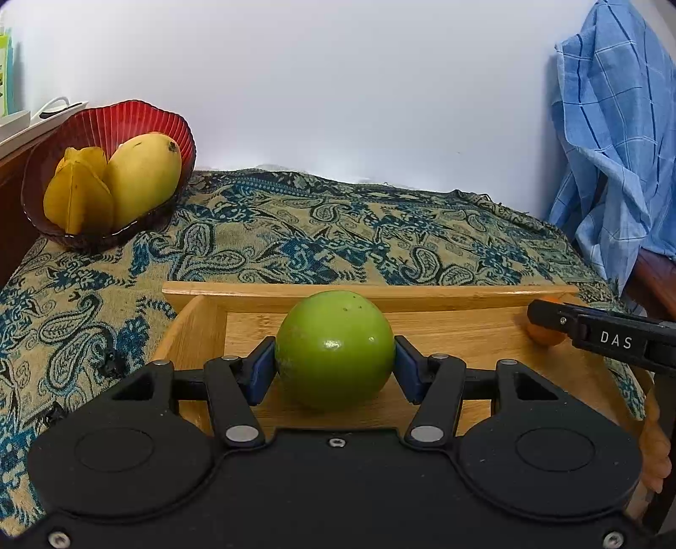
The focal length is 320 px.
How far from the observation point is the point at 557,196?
0.59 metres

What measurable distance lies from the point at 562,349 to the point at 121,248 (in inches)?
16.17

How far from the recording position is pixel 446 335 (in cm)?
21.5

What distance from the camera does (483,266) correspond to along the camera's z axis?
31.9cm

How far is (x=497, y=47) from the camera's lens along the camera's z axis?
426 millimetres

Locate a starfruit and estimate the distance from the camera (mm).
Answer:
(79, 199), 200 mm

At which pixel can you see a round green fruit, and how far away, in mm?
(334, 349), 120 mm

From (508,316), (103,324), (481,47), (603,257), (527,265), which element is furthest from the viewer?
(603,257)

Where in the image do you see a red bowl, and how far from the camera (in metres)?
(127, 123), 0.315 metres

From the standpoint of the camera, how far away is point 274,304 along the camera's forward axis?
7.84 inches

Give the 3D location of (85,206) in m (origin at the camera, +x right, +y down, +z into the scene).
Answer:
(-0.221, -0.053, 0.210)

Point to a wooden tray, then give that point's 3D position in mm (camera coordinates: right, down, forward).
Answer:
(381, 292), at (31, 18, 217)

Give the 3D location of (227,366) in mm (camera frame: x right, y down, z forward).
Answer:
(-35, 33, 95)

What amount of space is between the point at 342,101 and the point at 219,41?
22.8 centimetres

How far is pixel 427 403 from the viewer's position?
2.88 inches

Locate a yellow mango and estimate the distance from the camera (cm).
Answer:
[144, 174], 24.2 cm

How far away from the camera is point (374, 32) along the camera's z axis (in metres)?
0.40

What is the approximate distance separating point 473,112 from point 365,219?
361 mm

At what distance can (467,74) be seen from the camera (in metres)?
0.46

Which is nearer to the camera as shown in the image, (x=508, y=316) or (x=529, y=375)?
(x=529, y=375)

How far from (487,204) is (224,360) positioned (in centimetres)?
51.6

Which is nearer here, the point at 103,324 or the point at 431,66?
the point at 103,324
